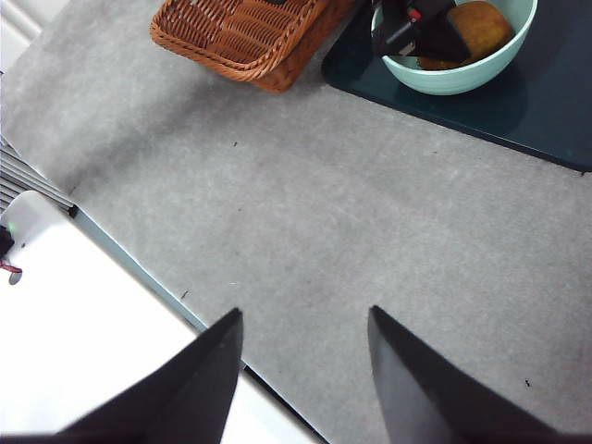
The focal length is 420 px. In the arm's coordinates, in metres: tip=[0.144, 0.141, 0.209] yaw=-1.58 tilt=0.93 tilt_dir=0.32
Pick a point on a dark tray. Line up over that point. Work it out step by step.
Dark tray: at (533, 110)
Going straight down, the gripper lands at: (415, 390)
Gap right in the image: about 0.113 m
Gap up in the image: about 0.194 m
Image right, in the arm's axes = (cos(yaw), sin(yaw)) = (cos(-1.58), sin(-1.58)) = (-0.009, -1.000)
Image up, in the arm's axes = (-sin(yaw), cos(yaw)) = (1.000, -0.009)
Move = gap right * image right + gap up * image up = 0.113 * (-0.009, -1.000) + 0.194 * (1.000, -0.009) = (0.193, -0.115) m
New position = tip + move = (0.144, 0.141) + (0.193, -0.115) = (0.337, 0.026) m
Length of the move = sqrt(0.193^2 + (-0.115)^2) = 0.225 m
Lined up already (within 0.02 m)? 0.225 >= 0.02, so no
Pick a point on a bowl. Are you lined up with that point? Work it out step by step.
Bowl: at (457, 80)
Going straight down, the gripper lands at: (415, 390)
Gap right in the image: about 0.063 m
Gap up in the image: about 0.203 m
Image right, in the arm's axes = (cos(yaw), sin(yaw)) = (cos(-1.58), sin(-1.58)) = (-0.009, -1.000)
Image up, in the arm's axes = (-sin(yaw), cos(yaw)) = (1.000, -0.009)
Move = gap right * image right + gap up * image up = 0.063 * (-0.009, -1.000) + 0.203 * (1.000, -0.009) = (0.202, -0.065) m
New position = tip + move = (0.144, 0.141) + (0.202, -0.065) = (0.346, 0.076) m
Length of the move = sqrt(0.202^2 + (-0.065)^2) = 0.212 m
Lined up (within 0.02 m)? 0.212 >= 0.02, so no
